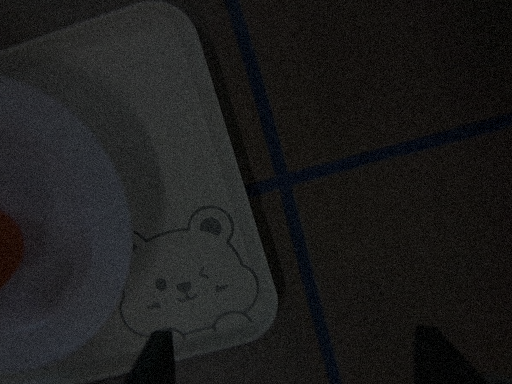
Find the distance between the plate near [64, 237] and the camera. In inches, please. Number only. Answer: 12.4
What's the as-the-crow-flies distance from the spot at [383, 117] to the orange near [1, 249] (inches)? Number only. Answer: 11.7
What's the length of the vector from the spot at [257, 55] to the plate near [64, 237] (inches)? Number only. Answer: 8.1
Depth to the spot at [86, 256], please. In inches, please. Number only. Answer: 12.4
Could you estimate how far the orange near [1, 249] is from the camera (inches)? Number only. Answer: 11.5
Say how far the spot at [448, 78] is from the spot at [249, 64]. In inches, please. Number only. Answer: 5.6
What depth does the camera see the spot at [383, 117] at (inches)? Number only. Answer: 11.3
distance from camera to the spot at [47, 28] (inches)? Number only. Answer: 11.7
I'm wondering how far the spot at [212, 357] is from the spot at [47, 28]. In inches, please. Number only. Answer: 11.2
